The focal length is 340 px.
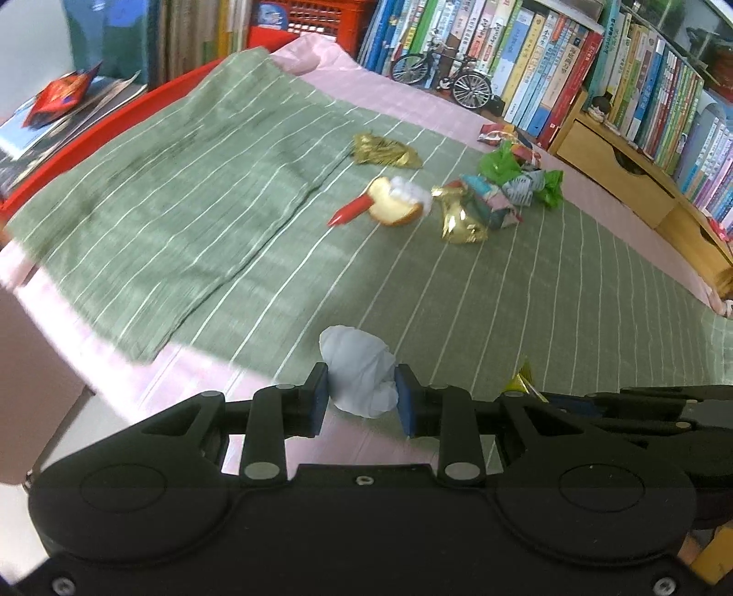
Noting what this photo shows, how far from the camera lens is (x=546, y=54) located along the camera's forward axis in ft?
1.29

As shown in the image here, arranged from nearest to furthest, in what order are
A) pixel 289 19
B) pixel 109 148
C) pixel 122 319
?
1. pixel 122 319
2. pixel 109 148
3. pixel 289 19

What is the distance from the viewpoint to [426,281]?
26.8 centimetres

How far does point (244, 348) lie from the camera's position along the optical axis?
8.34 inches

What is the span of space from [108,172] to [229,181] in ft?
0.40

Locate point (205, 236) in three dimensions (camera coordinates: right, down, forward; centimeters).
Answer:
(-12.5, -4.2, 24.9)

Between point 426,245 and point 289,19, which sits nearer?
point 426,245

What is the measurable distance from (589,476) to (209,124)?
39.5cm

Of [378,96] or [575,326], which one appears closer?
[575,326]

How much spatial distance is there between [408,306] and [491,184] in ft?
0.49

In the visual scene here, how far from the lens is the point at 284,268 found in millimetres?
250

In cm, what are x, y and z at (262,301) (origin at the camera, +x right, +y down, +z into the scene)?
(-7.1, 0.8, 23.2)

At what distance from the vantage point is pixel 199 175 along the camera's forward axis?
284 millimetres

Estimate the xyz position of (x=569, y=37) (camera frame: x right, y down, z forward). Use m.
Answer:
(0.323, -0.395, 0.351)

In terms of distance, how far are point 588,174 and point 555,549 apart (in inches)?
23.30

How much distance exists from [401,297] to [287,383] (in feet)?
0.34

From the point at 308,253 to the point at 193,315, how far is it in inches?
3.89

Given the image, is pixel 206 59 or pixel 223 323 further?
pixel 206 59

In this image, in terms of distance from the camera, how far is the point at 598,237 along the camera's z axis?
14.46 inches

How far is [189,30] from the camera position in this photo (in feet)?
1.17

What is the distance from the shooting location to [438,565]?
0.04 metres

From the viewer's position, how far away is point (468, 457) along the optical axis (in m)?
0.06

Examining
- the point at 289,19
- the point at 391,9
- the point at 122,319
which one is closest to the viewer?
the point at 122,319
